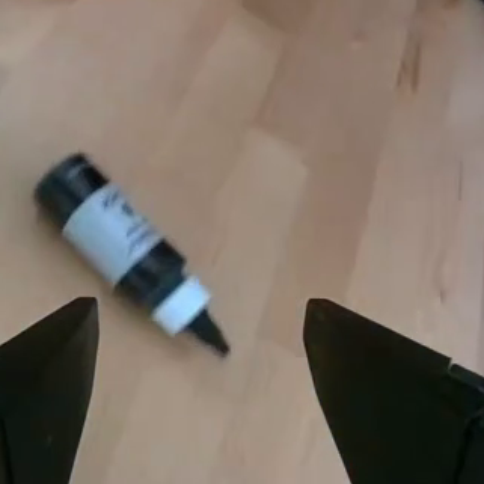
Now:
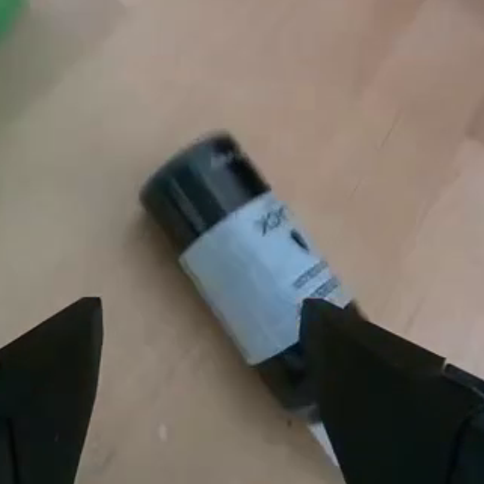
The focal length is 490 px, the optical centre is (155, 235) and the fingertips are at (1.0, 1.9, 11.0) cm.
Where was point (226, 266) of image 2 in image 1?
[87, 232]
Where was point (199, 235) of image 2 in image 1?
[70, 216]
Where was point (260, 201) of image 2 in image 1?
[102, 189]
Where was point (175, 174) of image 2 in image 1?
[51, 180]
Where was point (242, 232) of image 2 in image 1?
[92, 210]
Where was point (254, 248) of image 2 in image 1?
[100, 218]
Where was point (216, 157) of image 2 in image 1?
[73, 168]
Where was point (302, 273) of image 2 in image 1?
[129, 228]
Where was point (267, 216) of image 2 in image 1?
[107, 198]
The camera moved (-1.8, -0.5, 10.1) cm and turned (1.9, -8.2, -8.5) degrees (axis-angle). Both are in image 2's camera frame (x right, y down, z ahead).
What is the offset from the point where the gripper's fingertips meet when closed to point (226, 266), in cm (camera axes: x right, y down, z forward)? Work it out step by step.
Same point in image 1: (87, 232)
Lens distortion: small
Without the rotation = (87, 232) rotated by (-1.9, 8.2, 8.5) degrees = (157, 243)
Shift in x = 157 - 226 = -69 px
Pixels from centre = 157 - 155 = 2 px
Depth = (focal length × move right - pixels from centre × move ahead) / shift = (490 × (-1.8) - 2 × 10.1) / (-69) = (-882 - 20.2) / (-69) = -902.2 / (-69) = 13.1 cm
Right of the camera = (x - centre x) × depth / focal length = (226 - 155) × 13.1 / 490 = 1.9 cm
Down from the camera = (y - centre y) × depth / focal length = (266 - 235) × 13.1 / 490 = 0.8 cm
Offset = (right, down, depth) - fingertips = (1.9, 0.8, 13.1) - (1.0, 1.9, 11.0) = (0.9, -1.1, 2.1) cm
Would closing now pinch that exact spot? no
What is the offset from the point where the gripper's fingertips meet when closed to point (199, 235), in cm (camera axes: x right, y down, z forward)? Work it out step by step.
Same point in image 1: (70, 216)
Lens distortion: small
Without the rotation = (70, 216) rotated by (-1.9, 8.2, 8.5) degrees = (143, 225)
Shift in x = 143 - 199 = -56 px
Pixels from centre = 143 - 155 = -12 px
Depth = (focal length × move right - pixels from centre × move ahead) / shift = (490 × (-1.8) - (-12) × 10.1) / (-56) = (-882 - (-121.2)) / (-56) = -760.8 / (-56) = 13.6 cm
Right of the camera = (x - centre x) × depth / focal length = (199 - 155) × 13.6 / 490 = 1.2 cm
Down from the camera = (y - centre y) × depth / focal length = (235 - 235) × 13.6 / 490 = 0.0 cm
Offset = (right, down, depth) - fingertips = (1.2, 0.0, 13.6) - (1.0, 1.9, 11.0) = (0.2, -1.9, 2.6) cm
Would closing now pinch that exact spot? no
